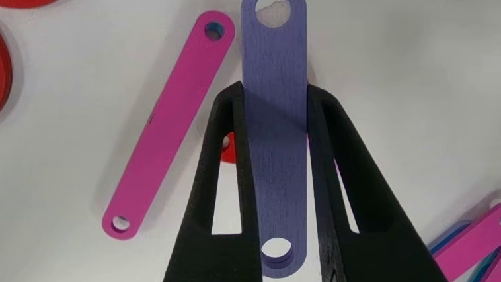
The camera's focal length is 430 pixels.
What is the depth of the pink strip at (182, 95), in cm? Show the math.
Real size ≈ 13.0 cm
Edges: (113, 236), (223, 13)
Size in the image = √((223 − 113)² + (236 − 13)²) = 249 px
Distance from the camera = focal length × real size ÷ size in the image = 430 × 13.0 ÷ 249 = 22.4 cm
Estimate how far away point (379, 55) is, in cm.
22.0
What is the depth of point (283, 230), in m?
0.147
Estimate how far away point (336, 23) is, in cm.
21.5
